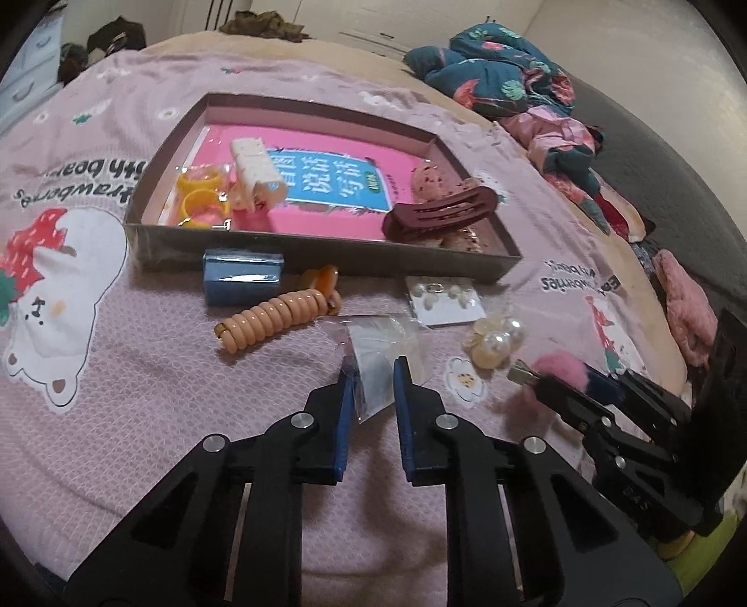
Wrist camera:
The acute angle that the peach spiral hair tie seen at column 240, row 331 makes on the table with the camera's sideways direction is 39 deg.
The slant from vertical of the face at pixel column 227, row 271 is 78 deg.
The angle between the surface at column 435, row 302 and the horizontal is 9 deg.
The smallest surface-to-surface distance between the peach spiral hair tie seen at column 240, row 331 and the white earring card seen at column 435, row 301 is 5.6 centimetres.
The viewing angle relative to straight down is 40 deg.
